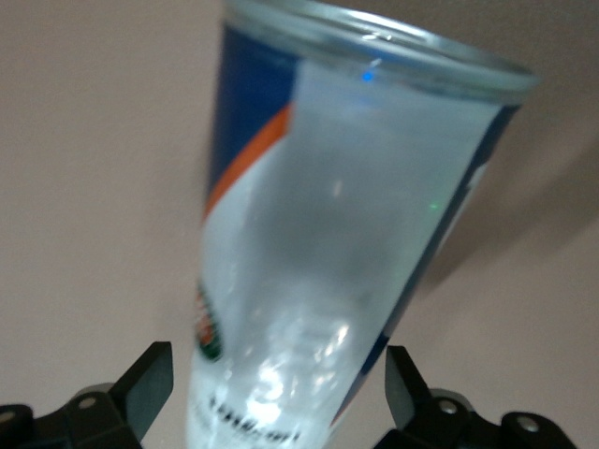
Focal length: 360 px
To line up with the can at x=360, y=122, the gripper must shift right.
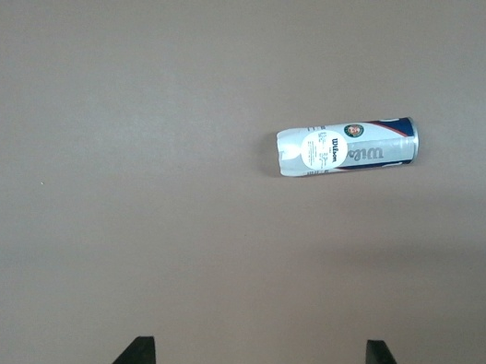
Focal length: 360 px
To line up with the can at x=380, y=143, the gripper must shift right.
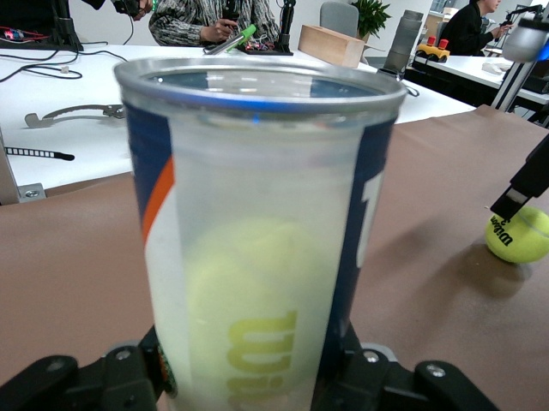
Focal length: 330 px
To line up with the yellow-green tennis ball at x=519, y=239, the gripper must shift right.
